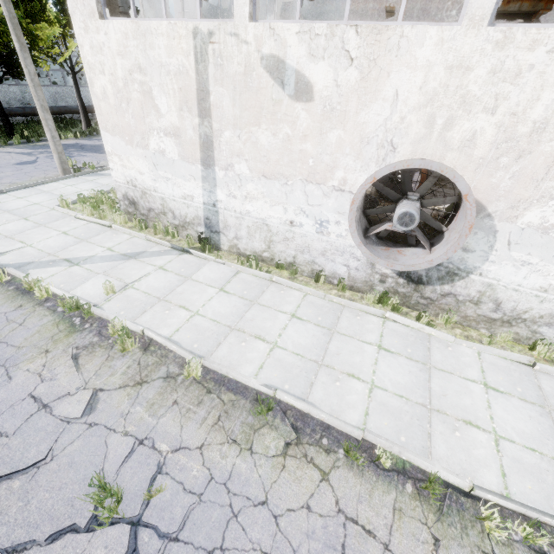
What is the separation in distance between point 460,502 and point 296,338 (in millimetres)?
3482

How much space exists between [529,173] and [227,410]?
6.51 metres

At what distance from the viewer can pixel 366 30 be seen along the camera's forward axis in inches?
188

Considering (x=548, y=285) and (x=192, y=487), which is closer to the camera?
(x=192, y=487)

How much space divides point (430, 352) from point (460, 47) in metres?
5.48

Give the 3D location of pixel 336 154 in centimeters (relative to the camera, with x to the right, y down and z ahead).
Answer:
(127, -263, 595)

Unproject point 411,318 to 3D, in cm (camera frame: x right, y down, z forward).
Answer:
(329, 100, 677)

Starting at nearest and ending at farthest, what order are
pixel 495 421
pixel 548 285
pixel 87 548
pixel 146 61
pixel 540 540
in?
pixel 87 548 < pixel 540 540 < pixel 495 421 < pixel 548 285 < pixel 146 61

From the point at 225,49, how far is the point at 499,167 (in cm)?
586

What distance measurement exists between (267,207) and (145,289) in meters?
3.72

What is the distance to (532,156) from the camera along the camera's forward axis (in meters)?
4.68

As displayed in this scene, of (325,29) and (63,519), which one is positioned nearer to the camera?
(63,519)

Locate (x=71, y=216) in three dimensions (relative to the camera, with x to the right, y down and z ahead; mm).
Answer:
(-7352, -2152, 9906)

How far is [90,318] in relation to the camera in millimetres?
5969

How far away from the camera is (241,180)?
23.7 ft

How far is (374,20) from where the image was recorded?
624 inches

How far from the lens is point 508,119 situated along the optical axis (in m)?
4.58

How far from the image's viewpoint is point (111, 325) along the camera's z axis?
5.87m

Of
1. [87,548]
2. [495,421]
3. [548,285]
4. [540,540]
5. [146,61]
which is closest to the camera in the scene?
[87,548]

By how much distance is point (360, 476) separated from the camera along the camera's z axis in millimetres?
3908

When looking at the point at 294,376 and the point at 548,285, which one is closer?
the point at 294,376

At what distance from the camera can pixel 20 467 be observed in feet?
12.0

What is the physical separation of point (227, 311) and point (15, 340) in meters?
4.09
